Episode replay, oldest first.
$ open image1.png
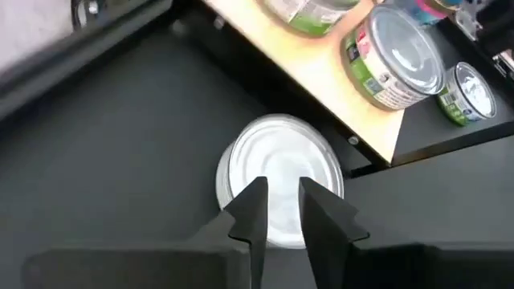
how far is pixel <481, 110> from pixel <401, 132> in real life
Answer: 6 inches.
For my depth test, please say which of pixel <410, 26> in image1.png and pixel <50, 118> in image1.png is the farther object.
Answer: Pixel <410, 26> in image1.png.
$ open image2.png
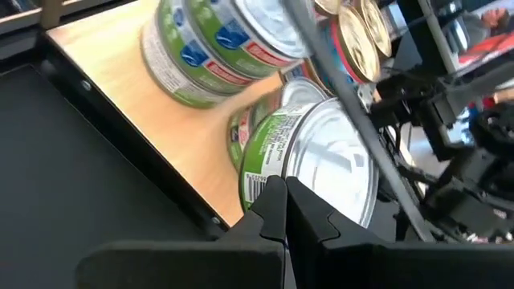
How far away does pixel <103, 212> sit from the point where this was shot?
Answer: 7 inches.
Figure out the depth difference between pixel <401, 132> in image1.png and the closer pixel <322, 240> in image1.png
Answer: 9 inches.
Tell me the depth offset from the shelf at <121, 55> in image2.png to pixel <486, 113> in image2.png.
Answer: 7 inches.
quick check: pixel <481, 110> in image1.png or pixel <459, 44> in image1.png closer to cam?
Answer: Pixel <481, 110> in image1.png.
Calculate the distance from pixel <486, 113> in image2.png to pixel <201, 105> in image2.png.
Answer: 16 inches.
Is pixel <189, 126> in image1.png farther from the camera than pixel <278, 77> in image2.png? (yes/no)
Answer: No.
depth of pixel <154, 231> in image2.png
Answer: 8 inches.
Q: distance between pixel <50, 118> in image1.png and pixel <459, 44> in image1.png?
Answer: 24 inches.
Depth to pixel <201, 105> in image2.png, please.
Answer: 8 inches.
